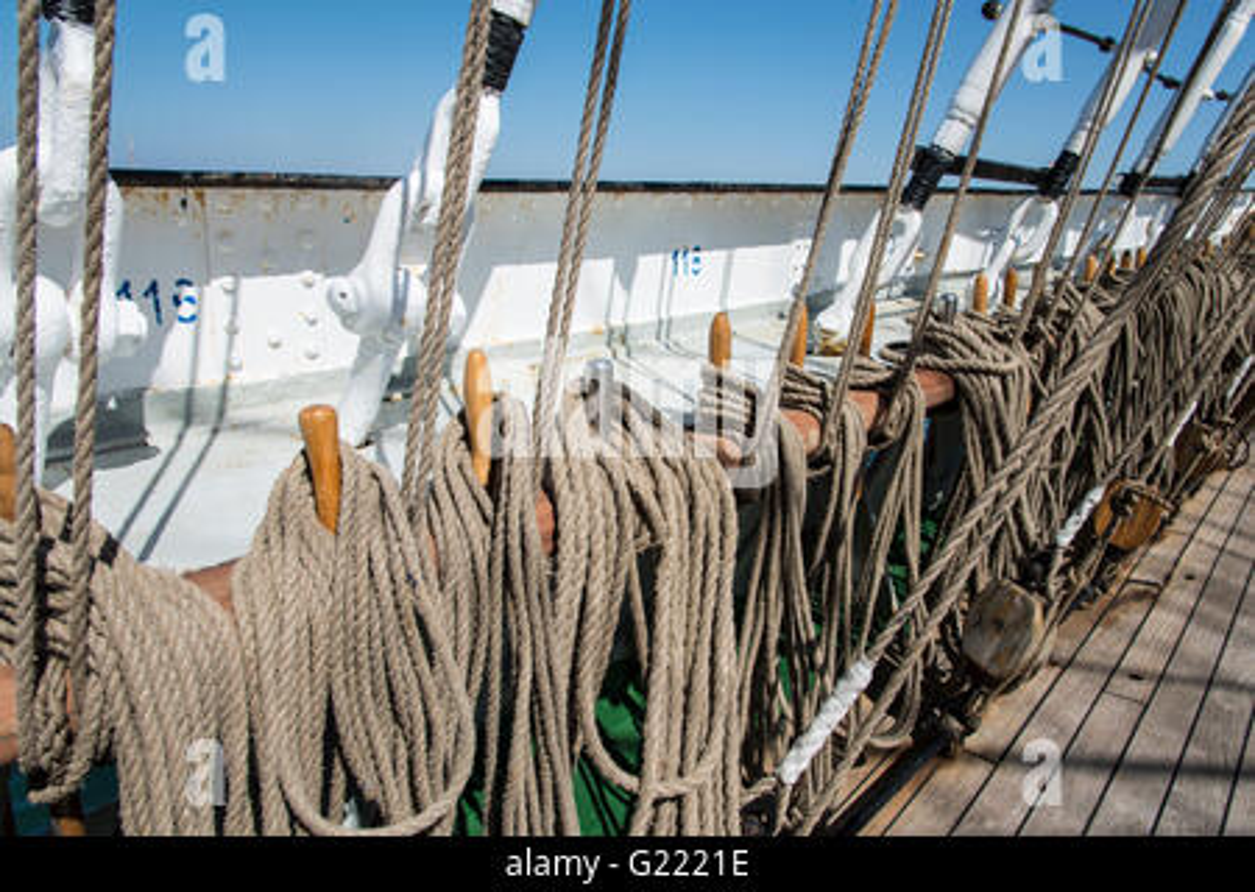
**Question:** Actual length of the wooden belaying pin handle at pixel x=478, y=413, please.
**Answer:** 6.3 inches

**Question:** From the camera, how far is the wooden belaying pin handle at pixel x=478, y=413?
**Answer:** 43.7 inches

